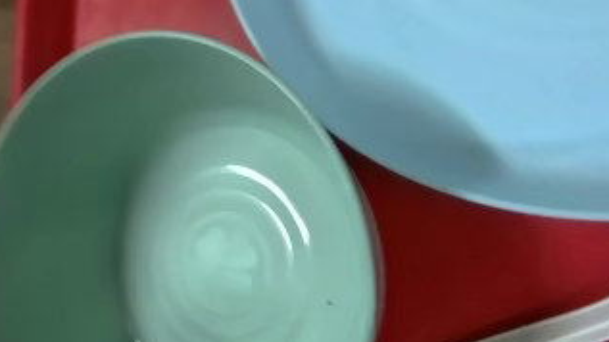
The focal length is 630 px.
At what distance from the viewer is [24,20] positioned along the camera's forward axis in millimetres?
207

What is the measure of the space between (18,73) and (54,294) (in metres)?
0.081

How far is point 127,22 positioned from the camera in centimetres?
20.9

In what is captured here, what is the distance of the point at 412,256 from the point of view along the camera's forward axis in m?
0.167

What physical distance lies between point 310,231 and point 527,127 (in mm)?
59

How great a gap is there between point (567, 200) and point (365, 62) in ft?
0.196

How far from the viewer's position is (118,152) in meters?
0.177

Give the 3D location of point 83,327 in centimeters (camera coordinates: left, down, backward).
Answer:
(6.6, 4.7, -18.0)

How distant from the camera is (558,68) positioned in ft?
0.504

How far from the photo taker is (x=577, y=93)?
15.2 centimetres

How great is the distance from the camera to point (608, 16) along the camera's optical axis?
0.493 ft

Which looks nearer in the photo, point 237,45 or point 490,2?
point 490,2

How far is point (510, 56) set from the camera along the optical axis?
15.8cm

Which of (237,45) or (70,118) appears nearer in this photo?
(70,118)

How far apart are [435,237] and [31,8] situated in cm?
15.5

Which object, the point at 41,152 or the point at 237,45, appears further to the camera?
the point at 237,45

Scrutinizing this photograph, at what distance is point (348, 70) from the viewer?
172 mm

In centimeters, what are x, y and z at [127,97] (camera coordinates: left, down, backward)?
(4.8, -2.0, -16.5)

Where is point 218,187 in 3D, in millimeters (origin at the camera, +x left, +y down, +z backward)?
(26, 5, -181)

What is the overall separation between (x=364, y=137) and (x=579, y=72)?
0.050 m
